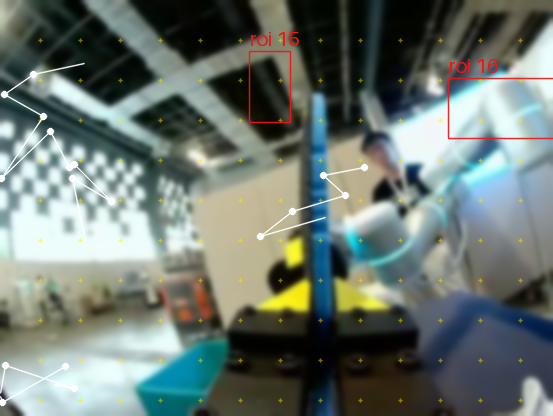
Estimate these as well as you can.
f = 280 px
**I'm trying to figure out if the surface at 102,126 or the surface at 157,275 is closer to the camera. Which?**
That would be the surface at 102,126.

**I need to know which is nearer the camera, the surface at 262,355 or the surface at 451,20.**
the surface at 262,355

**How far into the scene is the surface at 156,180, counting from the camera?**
Maybe 7.99 m.

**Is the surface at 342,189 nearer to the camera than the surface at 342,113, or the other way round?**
the surface at 342,189

